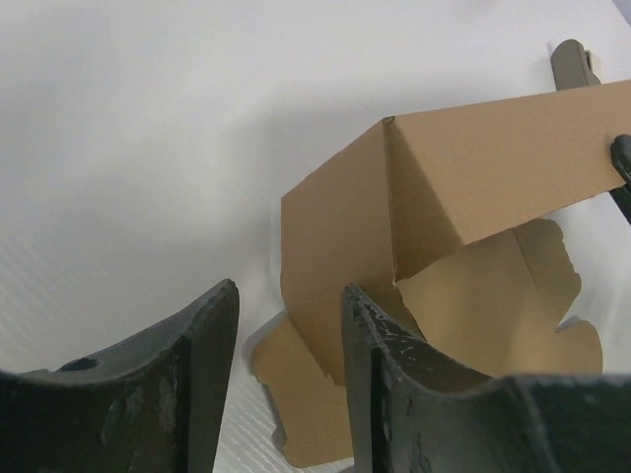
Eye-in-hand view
Operator: I'd like the distance from the camera to the box @ [442, 197].
Robot: 0.134 m
Operator: How far off is pixel [144, 410] from pixel [31, 191]?
Robot: 0.148 m
Operator: Give me the range from the camera to pixel [55, 57].
Robot: 0.193 m
Operator: How far back from the lens is pixel [31, 191]?
Robot: 0.174 m
Operator: how far the box @ [442, 197] from pixel [55, 57]
Robot: 0.184 m
Operator: what depth is pixel [144, 410] at
Robot: 0.067 m
Operator: Next, the distance between pixel [43, 165] and pixel [623, 445].
Robot: 0.208 m
Operator: Give me the range from the camera to pixel [244, 294].
Robot: 0.205 m
